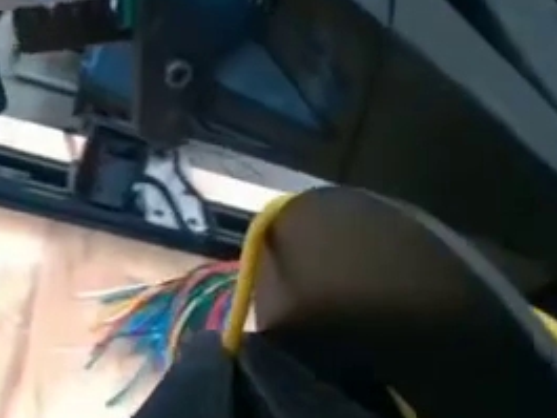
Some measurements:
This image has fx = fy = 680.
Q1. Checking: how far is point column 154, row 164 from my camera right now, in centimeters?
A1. 55.3 centimeters

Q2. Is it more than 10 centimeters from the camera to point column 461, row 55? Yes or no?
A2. no

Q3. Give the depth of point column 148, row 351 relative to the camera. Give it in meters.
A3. 0.419 meters

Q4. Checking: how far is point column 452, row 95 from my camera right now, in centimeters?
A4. 8.3 centimeters

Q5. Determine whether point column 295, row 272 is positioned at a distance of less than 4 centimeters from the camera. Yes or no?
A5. no

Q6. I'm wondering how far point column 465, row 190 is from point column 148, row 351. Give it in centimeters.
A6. 36.0 centimeters

